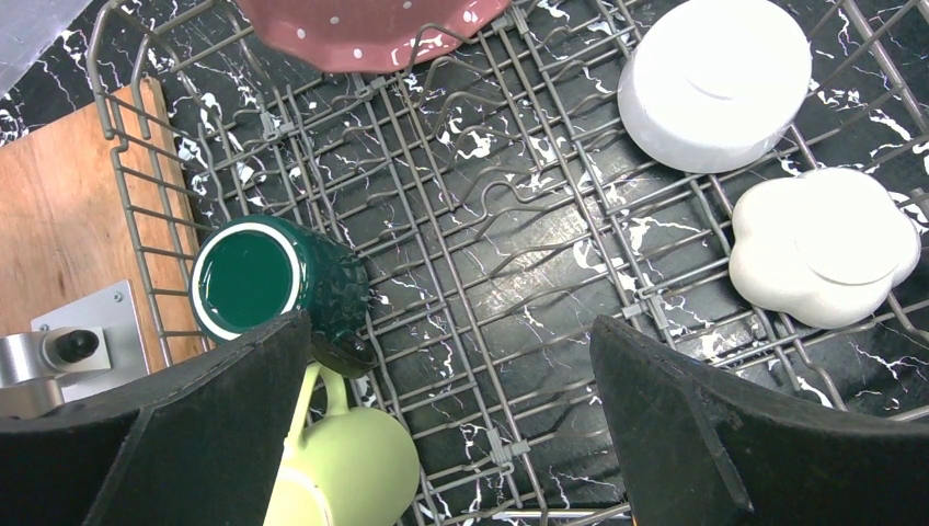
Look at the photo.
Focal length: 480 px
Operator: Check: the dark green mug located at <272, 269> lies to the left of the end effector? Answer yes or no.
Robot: Yes.
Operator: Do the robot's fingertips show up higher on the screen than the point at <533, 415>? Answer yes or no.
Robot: Yes.
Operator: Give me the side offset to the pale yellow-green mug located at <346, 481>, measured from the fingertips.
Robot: Estimate: 55 mm left.
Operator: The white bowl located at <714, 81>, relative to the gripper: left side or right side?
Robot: Right.
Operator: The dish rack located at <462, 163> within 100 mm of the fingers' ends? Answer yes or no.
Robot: No.
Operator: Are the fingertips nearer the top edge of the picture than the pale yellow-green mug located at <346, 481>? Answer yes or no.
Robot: Yes.
